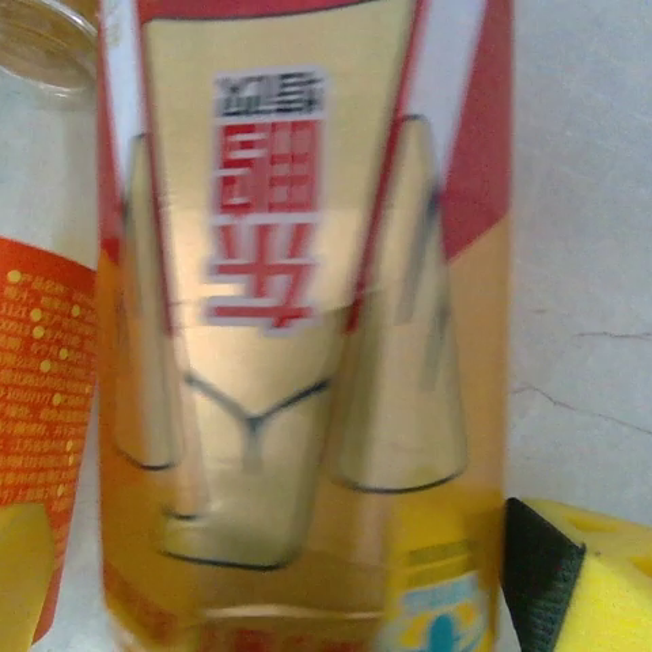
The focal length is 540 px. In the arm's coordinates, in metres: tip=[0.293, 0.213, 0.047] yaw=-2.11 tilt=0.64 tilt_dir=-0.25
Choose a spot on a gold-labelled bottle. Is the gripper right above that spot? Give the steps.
Gold-labelled bottle: at (285, 272)
Where the gripper would land: (273, 529)
Offset right in the image ≈ 0.009 m
Offset up in the image ≈ 0.037 m
Image right, in the arm's axes = (cos(yaw), sin(yaw)) = (cos(-2.11), sin(-2.11)) = (-0.513, -0.858)
Image up, in the arm's axes = (-sin(yaw), cos(yaw)) = (0.858, -0.513)
Move = offset right × image right + offset up × image up = 0.009 × (-0.513, -0.858) + 0.037 × (0.858, -0.513) = (0.027, -0.027) m
Goal = tip + move = (0.293, 0.213) + (0.027, -0.027) = (0.320, 0.186) m
Distance to move = √(0.027² + (-0.027)²) = 0.038 m
Lined up (within 0.02 m)? 0.038 ≥ 0.02, so no
